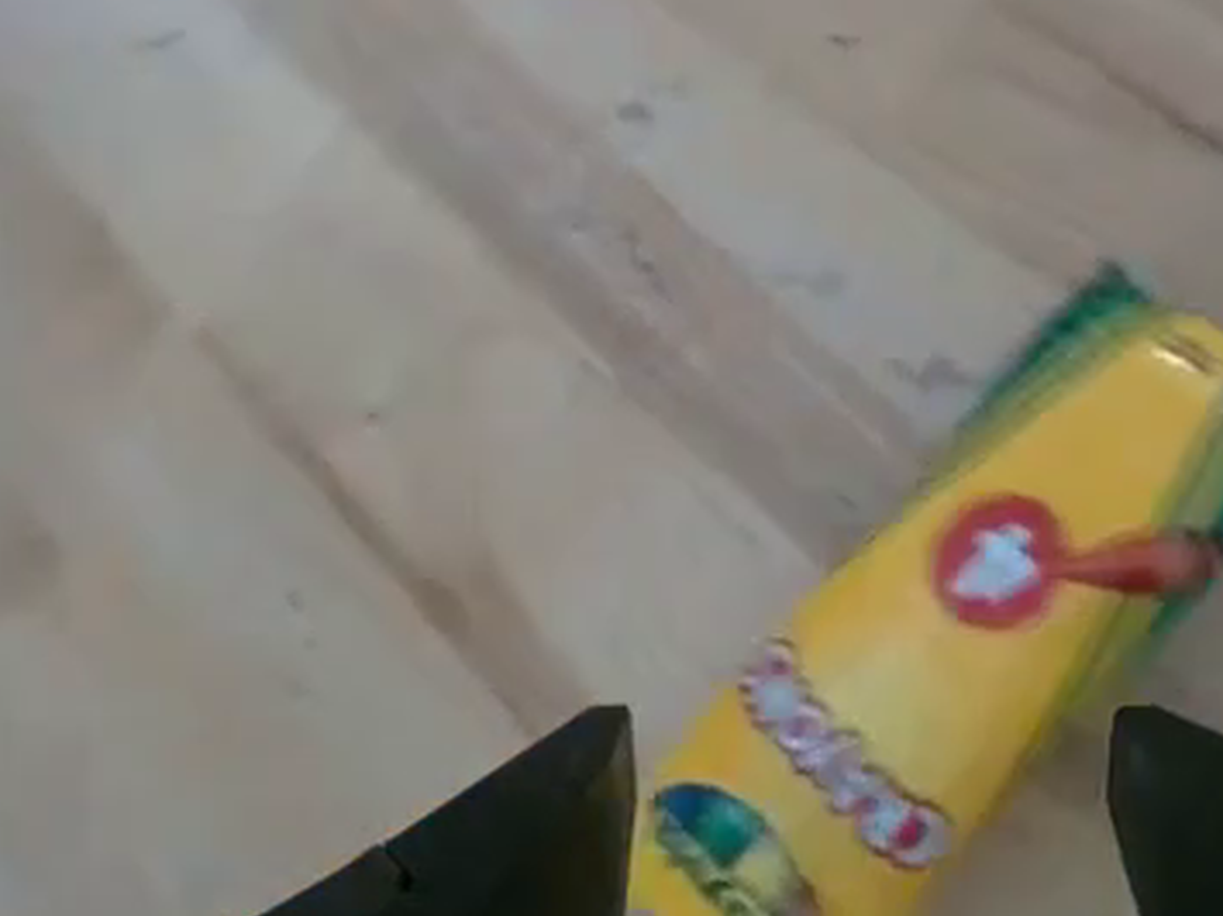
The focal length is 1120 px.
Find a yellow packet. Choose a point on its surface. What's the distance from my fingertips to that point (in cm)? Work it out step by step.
Where the fingertips would meet: pixel (877, 743), depth ~ 11.0 cm
Yellow packet: pixel (956, 676), depth ~ 11.5 cm
Forward = object depth - fingertip depth = 11.5 - 11.0 = 0.5 cm
Right of the fingertips ~ 0.9 cm
Down from the fingertips ~ -0.6 cm
Total distance = sqrt(forward**2 + right**2 + down**2) = sqrt(0.5**2 + 0.9**2 + (-0.6)**2) = 1.2 cm
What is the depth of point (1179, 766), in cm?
9.1
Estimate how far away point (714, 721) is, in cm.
12.8
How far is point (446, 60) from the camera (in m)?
0.178
